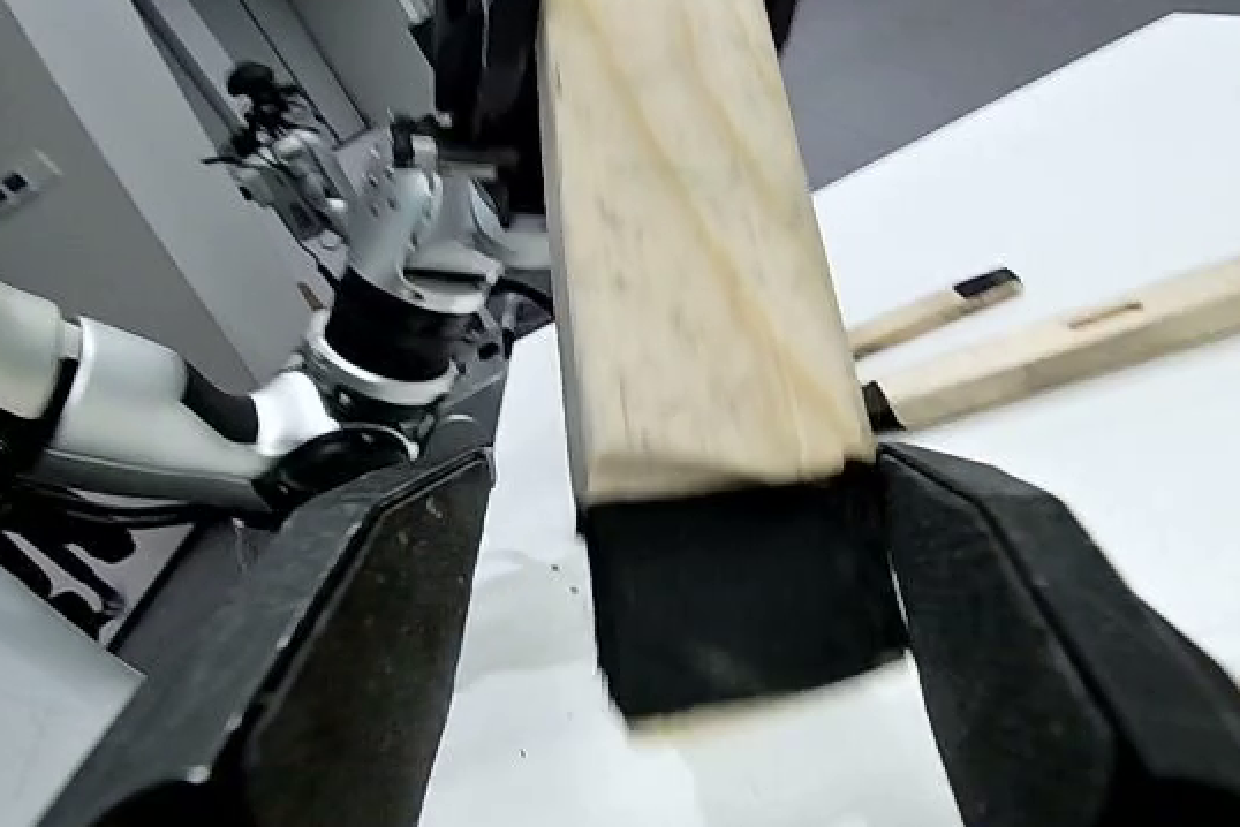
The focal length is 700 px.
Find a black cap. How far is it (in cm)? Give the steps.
Location: (738, 588)
Edges: (727, 491), (760, 698)
Size in pixels = sqrt((760 - 727)^2 + (698 - 491)^2) = 210 px
True size: about 2.8 cm
Distance from the camera = focal length * true size / size in pixels = 700 * 2.8 / 210 = 9.3 cm
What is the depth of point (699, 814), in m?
0.253
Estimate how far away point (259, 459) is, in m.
0.339
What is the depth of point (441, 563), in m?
0.083
